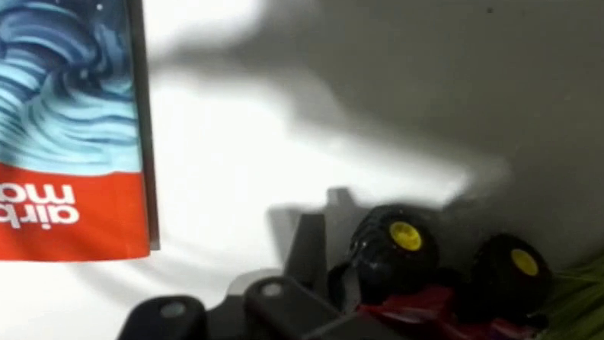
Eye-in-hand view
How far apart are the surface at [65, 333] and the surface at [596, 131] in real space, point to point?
22.9 cm
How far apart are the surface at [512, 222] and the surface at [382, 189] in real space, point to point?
5.6 cm
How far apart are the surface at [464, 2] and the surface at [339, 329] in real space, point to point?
9.7 cm
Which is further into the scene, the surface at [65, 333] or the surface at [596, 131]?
the surface at [65, 333]
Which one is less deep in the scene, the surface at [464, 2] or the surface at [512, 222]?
the surface at [464, 2]
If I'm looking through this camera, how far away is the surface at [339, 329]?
9.4 cm
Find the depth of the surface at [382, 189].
19.7 cm
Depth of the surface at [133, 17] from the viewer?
15.0 cm
